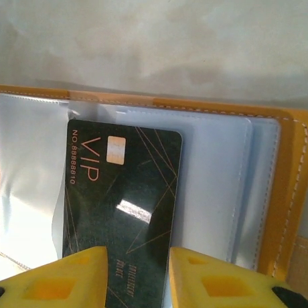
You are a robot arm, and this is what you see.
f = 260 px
Query: What's the forward offset of the black VIP card at pixel (120, 212) from the fingertips along the tool axis? A rough figure will do.
Result: About 2 centimetres
